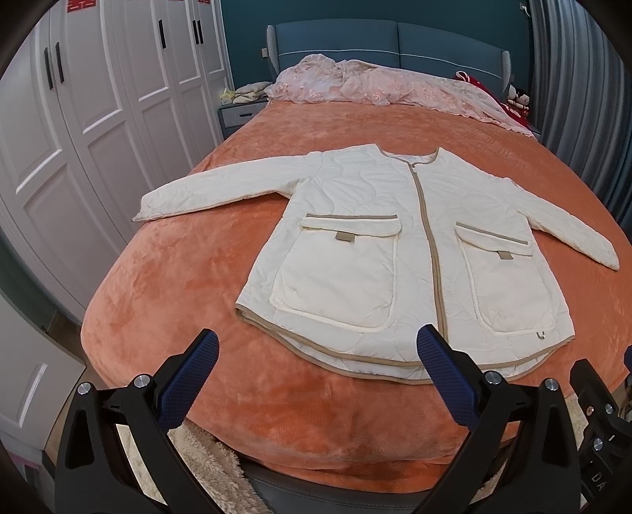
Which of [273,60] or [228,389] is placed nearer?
[228,389]

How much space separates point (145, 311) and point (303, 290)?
24.2 centimetres

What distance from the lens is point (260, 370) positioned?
23.8cm

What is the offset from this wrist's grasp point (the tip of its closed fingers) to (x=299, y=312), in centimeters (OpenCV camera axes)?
(-2.0, 2.9, 13.6)

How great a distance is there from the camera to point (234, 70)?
1.563 metres

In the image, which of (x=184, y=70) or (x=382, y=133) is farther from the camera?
(x=184, y=70)

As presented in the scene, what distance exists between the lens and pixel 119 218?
0.850 metres

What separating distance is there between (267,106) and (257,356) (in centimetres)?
144.3

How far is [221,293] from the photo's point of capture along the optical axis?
312mm

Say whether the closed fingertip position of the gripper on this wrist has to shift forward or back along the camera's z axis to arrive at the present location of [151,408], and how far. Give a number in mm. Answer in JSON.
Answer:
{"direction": "back", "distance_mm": 78}

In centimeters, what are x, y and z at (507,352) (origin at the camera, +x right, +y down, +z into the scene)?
(21.9, 11.1, 19.8)

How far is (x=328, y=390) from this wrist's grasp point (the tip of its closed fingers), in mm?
137

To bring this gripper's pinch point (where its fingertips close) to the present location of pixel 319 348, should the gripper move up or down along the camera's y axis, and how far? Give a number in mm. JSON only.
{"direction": "down", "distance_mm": 60}

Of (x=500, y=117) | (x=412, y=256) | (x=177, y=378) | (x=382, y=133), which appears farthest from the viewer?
(x=500, y=117)

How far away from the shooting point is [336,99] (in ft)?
3.866

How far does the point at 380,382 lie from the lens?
0.725ft

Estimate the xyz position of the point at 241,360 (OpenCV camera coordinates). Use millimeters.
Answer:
(-84, 118, 246)

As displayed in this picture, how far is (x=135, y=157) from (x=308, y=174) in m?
1.030

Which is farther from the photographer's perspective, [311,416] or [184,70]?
[184,70]

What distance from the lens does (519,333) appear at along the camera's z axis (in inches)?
8.22

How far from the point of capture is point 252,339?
264 millimetres

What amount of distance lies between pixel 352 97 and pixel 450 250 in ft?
3.978

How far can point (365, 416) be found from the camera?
20.0 cm

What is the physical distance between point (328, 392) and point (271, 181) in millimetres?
397

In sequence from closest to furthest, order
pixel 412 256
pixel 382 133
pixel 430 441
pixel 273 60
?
pixel 430 441 < pixel 412 256 < pixel 382 133 < pixel 273 60

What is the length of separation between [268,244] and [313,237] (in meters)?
0.064

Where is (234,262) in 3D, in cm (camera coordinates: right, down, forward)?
(-12.6, 1.0, 35.5)
